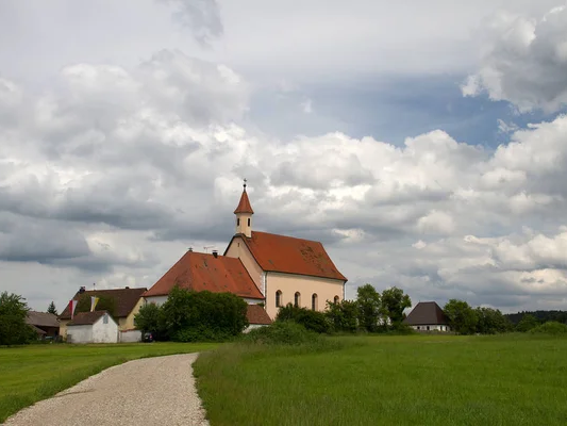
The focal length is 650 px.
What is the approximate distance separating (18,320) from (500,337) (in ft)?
155

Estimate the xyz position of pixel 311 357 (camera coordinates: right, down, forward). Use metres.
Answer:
(1.44, 7.48, 33.66)

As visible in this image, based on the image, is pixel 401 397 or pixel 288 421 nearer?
pixel 288 421

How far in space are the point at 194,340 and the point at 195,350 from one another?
670 inches

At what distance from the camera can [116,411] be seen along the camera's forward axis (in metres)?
16.1

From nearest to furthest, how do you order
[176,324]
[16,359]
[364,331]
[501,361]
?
[501,361]
[16,359]
[176,324]
[364,331]

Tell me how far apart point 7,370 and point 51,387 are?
11101 mm

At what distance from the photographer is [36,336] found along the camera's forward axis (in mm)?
78116

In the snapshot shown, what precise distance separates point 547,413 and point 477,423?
2.02 meters

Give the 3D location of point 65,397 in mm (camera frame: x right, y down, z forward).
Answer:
(-6361, 5391, 19102)

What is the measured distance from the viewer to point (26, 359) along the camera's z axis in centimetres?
3857

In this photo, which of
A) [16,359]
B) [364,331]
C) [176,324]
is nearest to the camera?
[16,359]

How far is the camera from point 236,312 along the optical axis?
214 feet

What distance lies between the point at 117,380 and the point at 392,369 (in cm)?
1033

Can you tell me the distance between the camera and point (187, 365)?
29.7 m

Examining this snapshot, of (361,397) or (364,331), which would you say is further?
(364,331)

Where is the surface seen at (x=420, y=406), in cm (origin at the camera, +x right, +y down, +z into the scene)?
(324, 457, 1529)

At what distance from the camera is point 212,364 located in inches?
1030

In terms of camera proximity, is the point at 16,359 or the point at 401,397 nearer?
the point at 401,397

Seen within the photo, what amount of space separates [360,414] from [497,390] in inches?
241

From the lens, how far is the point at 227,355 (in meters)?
30.4

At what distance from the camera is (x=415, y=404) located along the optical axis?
51.2ft

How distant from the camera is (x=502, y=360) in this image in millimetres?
26941
